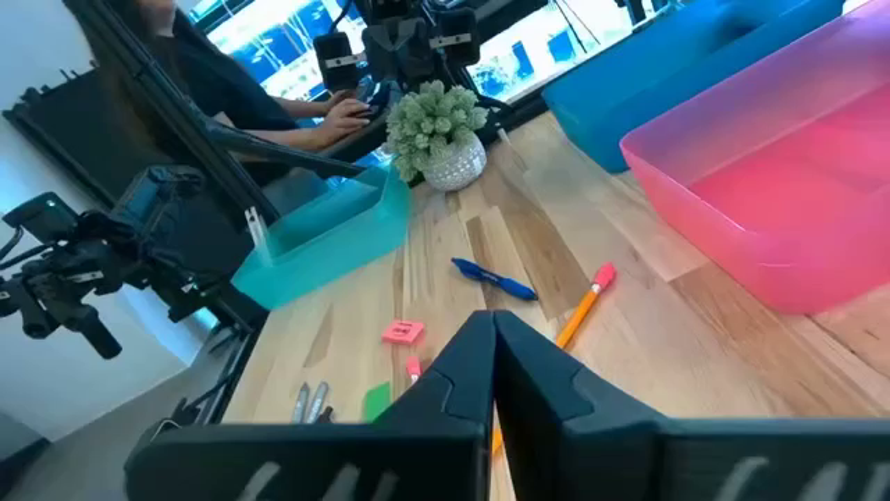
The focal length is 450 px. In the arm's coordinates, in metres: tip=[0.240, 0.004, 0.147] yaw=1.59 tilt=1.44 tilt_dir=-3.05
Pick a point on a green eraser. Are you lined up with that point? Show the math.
Green eraser: pixel (378, 394)
Going straight down, the gripper lands: below the image
Gap right in the image ≈ -0.170 m
Gap up in the image ≈ 0.187 m
Image right, in the arm's axes = (cos(yaw), sin(yaw)) = (cos(1.59), sin(1.59)) = (-0.019, 1.000)
Image up, in the arm's axes = (-sin(yaw), cos(yaw)) = (-1.000, -0.019)
Move = gap right × image right + gap up × image up = -0.170 × (-0.019, 1.000) + 0.187 × (-1.000, -0.019) = (-0.184, -0.174) m
New position = tip + move = (0.240, 0.004) + (-0.184, -0.174) = (0.056, -0.170) m
Distance to move = √((-0.184)² + (-0.174)²) = 0.253 m
Lined up (within 0.02 m)? 0.253 ≥ 0.02, so no
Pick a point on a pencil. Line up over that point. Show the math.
Pencil: pixel (604, 277)
Going straight down, the gripper lands: below the image
Gap right in the image ≈ 0.035 m
Gap up in the image ≈ 0.205 m
Image right, in the arm's axes = (cos(yaw), sin(yaw)) = (cos(1.59), sin(1.59)) = (-0.019, 1.000)
Image up, in the arm's axes = (-sin(yaw), cos(yaw)) = (-1.000, -0.019)
Move = gap right × image right + gap up × image up = 0.035 × (-0.019, 1.000) + 0.205 × (-1.000, -0.019) = (-0.206, 0.031) m
New position = tip + move = (0.240, 0.004) + (-0.206, 0.031) = (0.034, 0.035) m
Distance to move = √((-0.206)² + 0.031²) = 0.208 m
Lined up already (within 0.02 m)? 0.208 ≥ 0.02, so no
